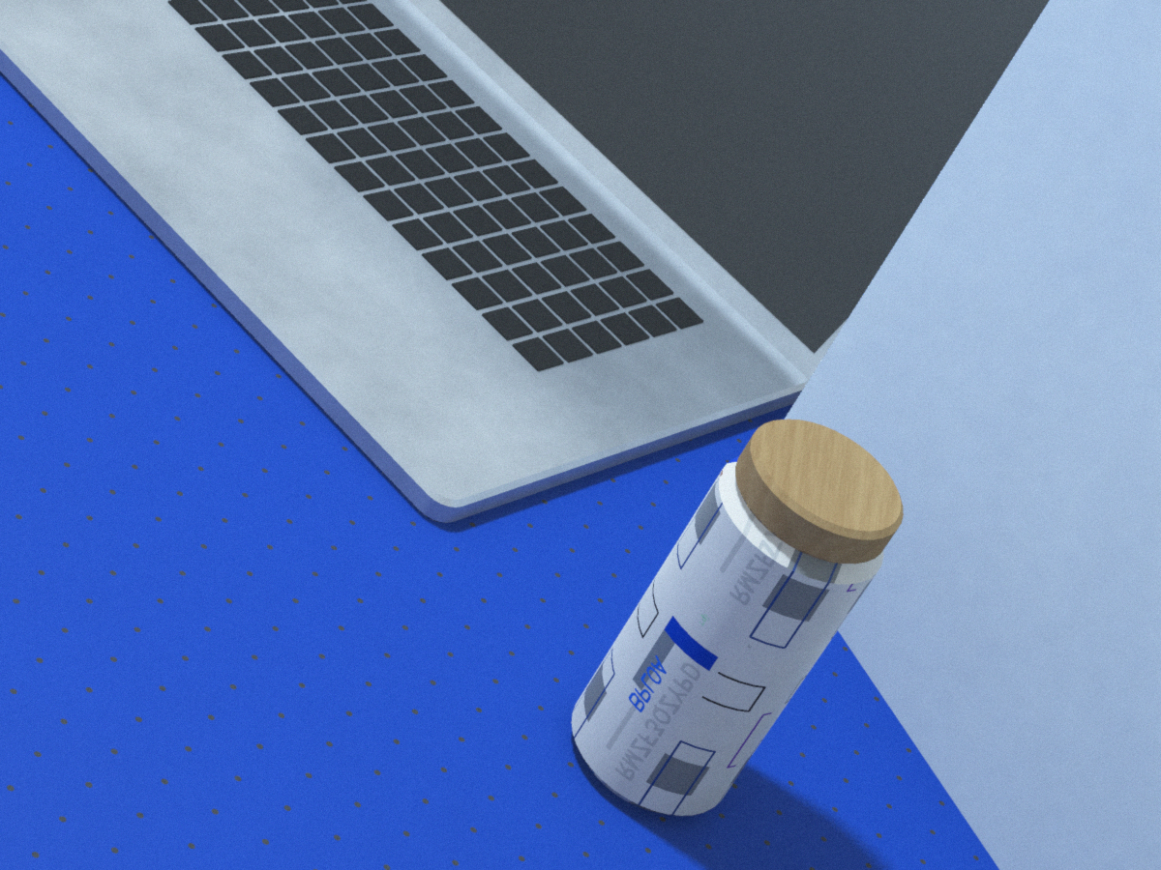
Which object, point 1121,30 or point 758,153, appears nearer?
point 1121,30

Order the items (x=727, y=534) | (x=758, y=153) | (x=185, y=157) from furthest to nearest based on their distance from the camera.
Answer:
(x=758, y=153), (x=185, y=157), (x=727, y=534)

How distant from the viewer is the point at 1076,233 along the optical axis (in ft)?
3.39

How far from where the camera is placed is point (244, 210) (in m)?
1.15

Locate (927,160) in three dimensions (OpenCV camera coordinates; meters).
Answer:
(0.149, -0.118, 1.242)

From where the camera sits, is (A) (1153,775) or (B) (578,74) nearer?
(A) (1153,775)

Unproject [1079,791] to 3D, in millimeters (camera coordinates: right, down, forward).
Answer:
(178, 127, 1032)

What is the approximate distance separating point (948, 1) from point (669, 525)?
11.09 inches

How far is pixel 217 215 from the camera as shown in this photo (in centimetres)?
113.8

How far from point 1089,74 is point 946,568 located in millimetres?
192

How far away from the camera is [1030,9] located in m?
1.24

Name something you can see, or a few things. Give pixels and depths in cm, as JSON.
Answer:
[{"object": "laptop", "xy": [521, 198], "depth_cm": 124.7}]

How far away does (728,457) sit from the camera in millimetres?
1190

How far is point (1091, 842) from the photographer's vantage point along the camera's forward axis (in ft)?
3.37

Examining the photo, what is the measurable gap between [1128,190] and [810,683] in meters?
0.23

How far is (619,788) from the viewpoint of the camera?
991 millimetres

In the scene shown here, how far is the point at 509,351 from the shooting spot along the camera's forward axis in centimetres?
115.6

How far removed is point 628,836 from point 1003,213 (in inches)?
10.61
